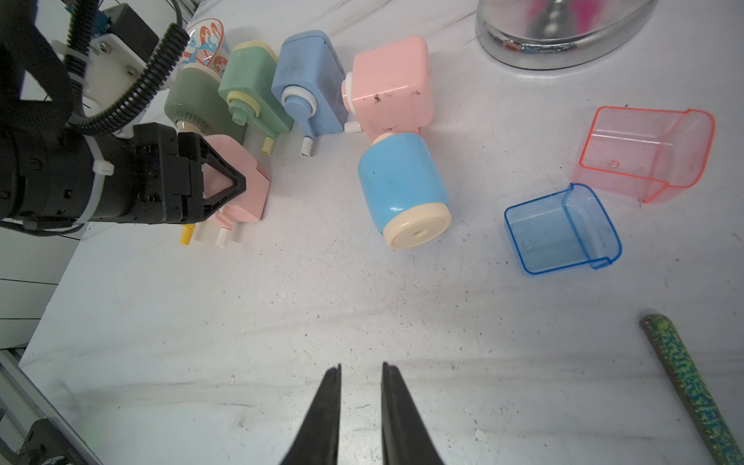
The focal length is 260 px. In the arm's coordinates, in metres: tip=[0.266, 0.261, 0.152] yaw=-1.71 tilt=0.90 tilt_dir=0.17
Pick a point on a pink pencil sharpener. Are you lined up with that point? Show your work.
Pink pencil sharpener: at (386, 89)
Where the gripper would land if it went straight down: (420, 361)
Offset right in the picture ≈ -0.001 m
Offset up in the picture ≈ 0.190 m
Picture right, in the arm's axes = (cos(yaw), sin(yaw)) = (cos(-1.71), sin(-1.71)) = (-0.139, -0.990)
Picture up, in the arm's axes = (-sin(yaw), cos(yaw)) = (0.990, -0.139)
Move = offset right × picture right + offset up × picture up = -0.001 × (-0.139, -0.990) + 0.190 × (0.990, -0.139) = (0.188, -0.025) m
Target = tip + move = (0.266, 0.261) + (0.188, -0.025) = (0.454, 0.236) m
Distance to move = √(0.188² + (-0.025)²) = 0.190 m
Lined up (within 0.02 m)? 0.190 ≥ 0.02, so no
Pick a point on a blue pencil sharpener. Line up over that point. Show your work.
Blue pencil sharpener: at (308, 76)
Where the gripper would land if it went straight down: (420, 361)
Offset right in the picture ≈ -0.076 m
Offset up in the picture ≈ 0.232 m
Picture right, in the arm's axes = (cos(yaw), sin(yaw)) = (cos(-1.71), sin(-1.71)) = (-0.139, -0.990)
Picture up, in the arm's axes = (-sin(yaw), cos(yaw)) = (0.990, -0.139)
Move = offset right × picture right + offset up × picture up = -0.076 × (-0.139, -0.990) + 0.232 × (0.990, -0.139) = (0.240, 0.043) m
Target = tip + move = (0.266, 0.261) + (0.240, 0.043) = (0.506, 0.304) m
Distance to move = √(0.240² + 0.043²) = 0.244 m
Lined up to begin with (within 0.02 m)? 0.244 ≥ 0.02, so no
